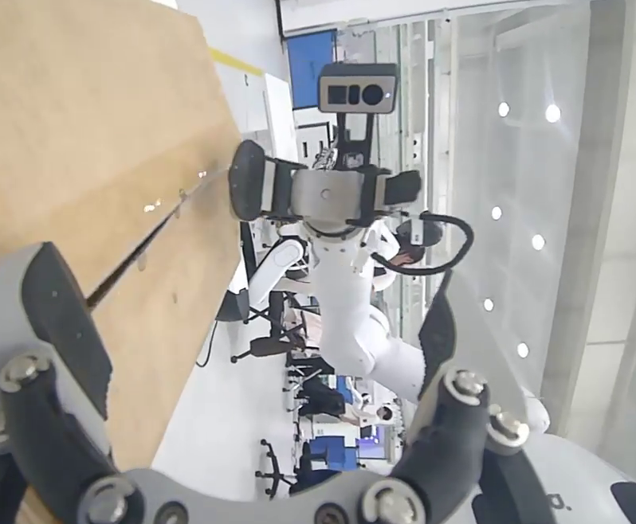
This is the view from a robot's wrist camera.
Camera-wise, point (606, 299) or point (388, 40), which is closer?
point (606, 299)
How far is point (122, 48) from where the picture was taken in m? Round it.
0.2 m
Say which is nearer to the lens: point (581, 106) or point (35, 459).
point (35, 459)
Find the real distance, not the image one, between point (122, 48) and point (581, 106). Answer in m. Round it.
5.7 m
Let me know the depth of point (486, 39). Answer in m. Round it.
5.4 m
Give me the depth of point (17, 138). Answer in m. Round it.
0.1 m
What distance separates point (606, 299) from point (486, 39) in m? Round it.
3.7 m
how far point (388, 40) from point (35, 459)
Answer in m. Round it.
6.9 m
